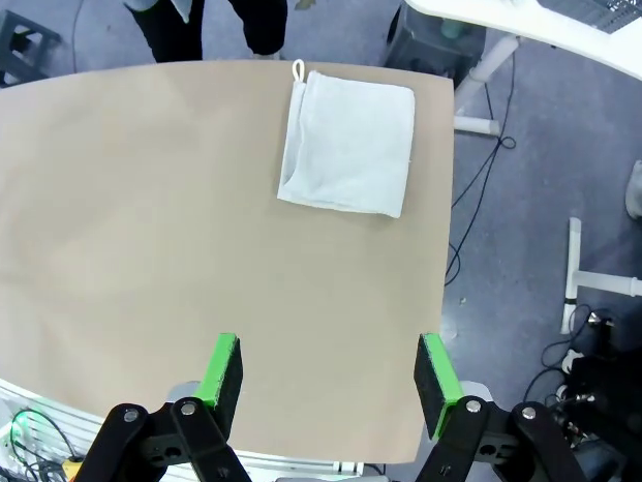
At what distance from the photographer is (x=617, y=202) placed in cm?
137.5

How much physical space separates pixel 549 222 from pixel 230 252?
1400 mm

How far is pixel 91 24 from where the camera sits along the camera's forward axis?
1.434 m

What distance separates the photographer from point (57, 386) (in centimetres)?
52.1

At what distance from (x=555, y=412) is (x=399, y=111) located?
5.123 feet

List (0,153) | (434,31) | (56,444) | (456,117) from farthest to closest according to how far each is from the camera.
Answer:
(456,117)
(434,31)
(56,444)
(0,153)

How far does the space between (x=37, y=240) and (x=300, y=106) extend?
1.645ft

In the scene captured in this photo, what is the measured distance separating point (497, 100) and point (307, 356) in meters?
1.391

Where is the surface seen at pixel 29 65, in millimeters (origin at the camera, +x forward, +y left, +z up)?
(1354, 1501, 916)

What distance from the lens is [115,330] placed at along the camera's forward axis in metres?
0.518

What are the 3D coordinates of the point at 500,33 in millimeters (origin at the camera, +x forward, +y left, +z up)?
(1257, -741, 858)

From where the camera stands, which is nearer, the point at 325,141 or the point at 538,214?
the point at 325,141

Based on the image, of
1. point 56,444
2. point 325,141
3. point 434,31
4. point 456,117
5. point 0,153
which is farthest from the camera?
point 456,117

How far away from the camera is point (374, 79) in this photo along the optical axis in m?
0.517

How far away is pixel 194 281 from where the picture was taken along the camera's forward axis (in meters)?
0.516

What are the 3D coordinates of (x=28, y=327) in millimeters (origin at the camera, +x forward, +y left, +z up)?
(522, 534, -155)

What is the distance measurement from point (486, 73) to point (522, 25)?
38.8cm

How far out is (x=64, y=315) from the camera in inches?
20.50

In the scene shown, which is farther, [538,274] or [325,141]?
[538,274]

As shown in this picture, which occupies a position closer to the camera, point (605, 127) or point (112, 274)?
point (112, 274)

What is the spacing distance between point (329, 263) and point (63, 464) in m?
0.776

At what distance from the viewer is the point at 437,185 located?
1.678 feet

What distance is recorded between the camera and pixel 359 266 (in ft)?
1.680
